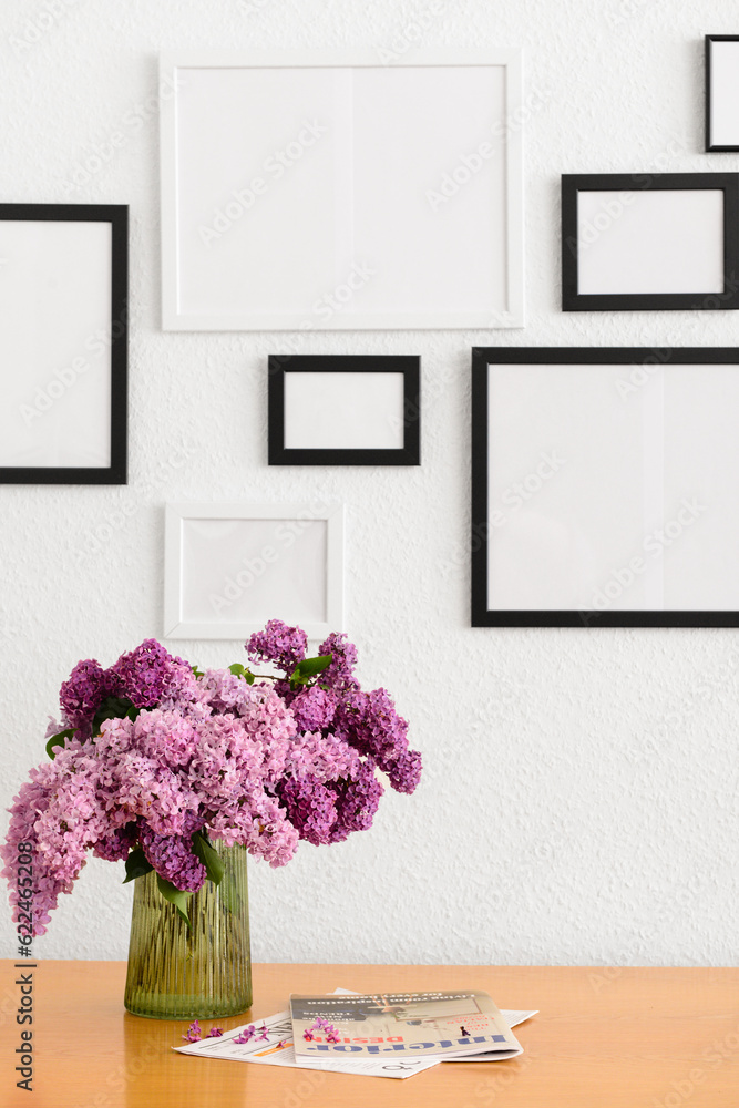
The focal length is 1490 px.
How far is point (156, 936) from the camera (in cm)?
145.7
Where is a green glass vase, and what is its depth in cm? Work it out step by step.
Pixel: (193, 950)
Edge pixels: (162, 1018), (235, 848)
Size in the image = sqrt((235 - 162)**2 + (1018 - 848)**2) = 185 px
Actual size ~ 18.2 cm
Distance from the camera = focal length * actual size / size in the image = 1490 * 18.2 / 185 = 146.6 cm
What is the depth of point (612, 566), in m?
1.731
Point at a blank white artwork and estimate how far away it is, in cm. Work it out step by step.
Pixel: (341, 194)
Edge pixels: (165, 194), (521, 194)
Size in the image = 521 - 165 = 356 px
Actual size ~ 41.7 cm
Distance from the camera = focal length * actual size / size in the image = 1490 * 41.7 / 356 = 174.5 cm
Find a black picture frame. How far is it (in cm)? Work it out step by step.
Pixel: (345, 367)
Edge pixels: (268, 410), (420, 409)
Size in the image = sqrt((420 - 268)**2 + (410 - 409)**2) = 152 px
Actual size ~ 17.7 cm
Distance from the camera = focal length * actual size / size in the image = 1490 * 17.7 / 152 = 173.5 cm
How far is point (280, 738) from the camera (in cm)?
140.4
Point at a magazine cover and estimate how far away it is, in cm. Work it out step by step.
Pixel: (399, 1025)
Edge pixels: (293, 1025), (507, 1025)
Size in the image = 507 - 293 = 214 px
Actual size ~ 20.8 cm
Distance from the camera = focal length * actual size / size in the image = 1490 * 20.8 / 214 = 144.8 cm
